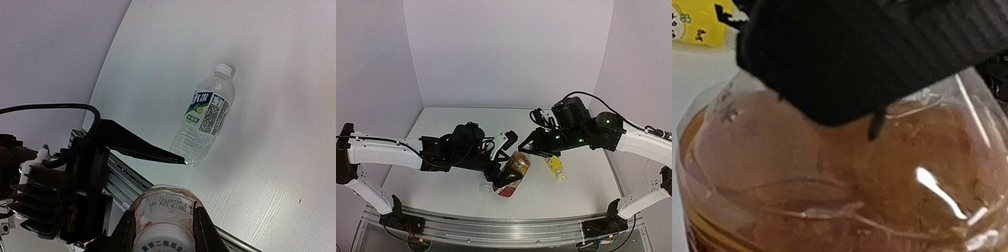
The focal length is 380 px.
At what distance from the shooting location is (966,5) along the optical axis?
3.7cm

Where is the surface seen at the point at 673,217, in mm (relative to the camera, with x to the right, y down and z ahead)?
(-127, 74, 272)

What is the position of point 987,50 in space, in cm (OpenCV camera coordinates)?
(1.7, -0.8, 4.1)

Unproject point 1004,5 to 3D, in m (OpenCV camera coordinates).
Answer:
(0.018, -0.013, 0.038)

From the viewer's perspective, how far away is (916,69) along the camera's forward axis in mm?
41

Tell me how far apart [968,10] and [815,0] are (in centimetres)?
1.6

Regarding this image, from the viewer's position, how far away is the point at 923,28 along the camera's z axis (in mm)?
38

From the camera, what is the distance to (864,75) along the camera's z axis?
0.040 m

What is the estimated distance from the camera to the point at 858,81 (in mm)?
41

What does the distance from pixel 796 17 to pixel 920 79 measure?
15 mm

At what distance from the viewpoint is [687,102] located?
1.043 feet

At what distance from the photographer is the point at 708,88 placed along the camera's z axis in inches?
12.98

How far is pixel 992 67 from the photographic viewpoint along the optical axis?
426 millimetres

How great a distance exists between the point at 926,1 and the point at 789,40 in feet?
0.049

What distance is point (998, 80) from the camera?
424 millimetres
